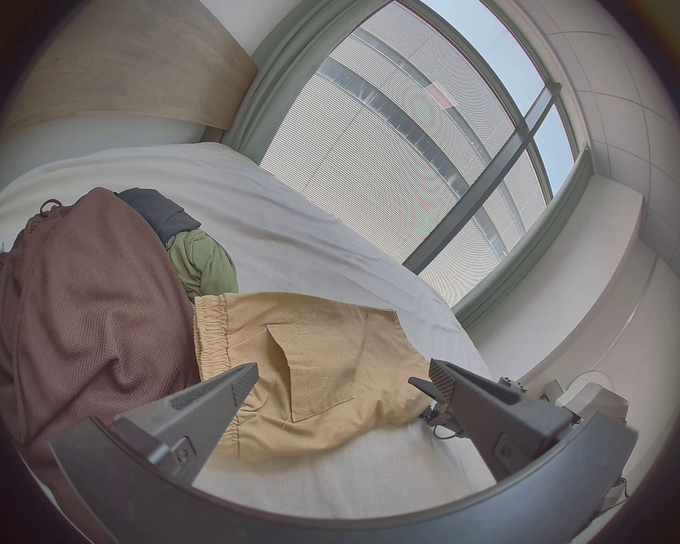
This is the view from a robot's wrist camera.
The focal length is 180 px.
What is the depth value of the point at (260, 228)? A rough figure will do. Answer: 423 millimetres
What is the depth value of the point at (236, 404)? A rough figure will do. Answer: 65 millimetres
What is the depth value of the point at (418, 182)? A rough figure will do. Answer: 1165 millimetres
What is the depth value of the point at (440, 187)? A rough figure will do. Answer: 1197 millimetres
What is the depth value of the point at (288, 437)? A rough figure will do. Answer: 128 millimetres
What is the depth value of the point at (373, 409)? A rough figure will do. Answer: 215 millimetres
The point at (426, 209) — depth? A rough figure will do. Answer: 1285 millimetres
